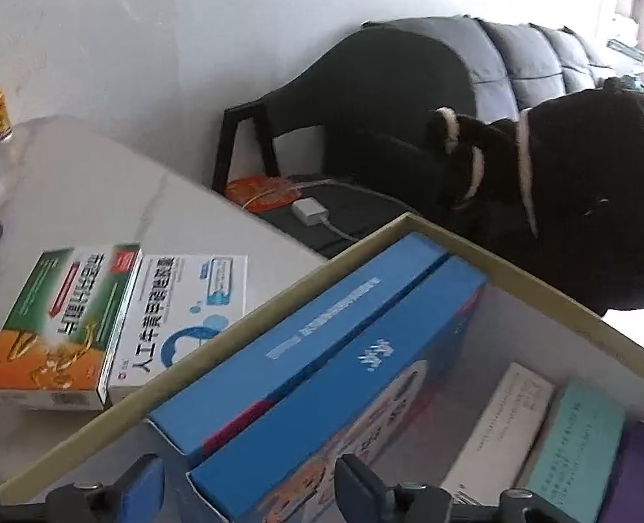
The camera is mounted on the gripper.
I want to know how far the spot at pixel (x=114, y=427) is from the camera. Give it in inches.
about 6.0 inches
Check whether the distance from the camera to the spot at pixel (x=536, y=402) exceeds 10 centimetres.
yes
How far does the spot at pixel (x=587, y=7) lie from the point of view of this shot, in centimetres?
about 251.9 centimetres
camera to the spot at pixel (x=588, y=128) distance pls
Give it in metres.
about 0.661 metres
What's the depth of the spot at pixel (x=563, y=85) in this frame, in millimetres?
about 1859 millimetres
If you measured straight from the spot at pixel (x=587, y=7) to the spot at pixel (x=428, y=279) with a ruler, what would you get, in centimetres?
about 336.0 centimetres
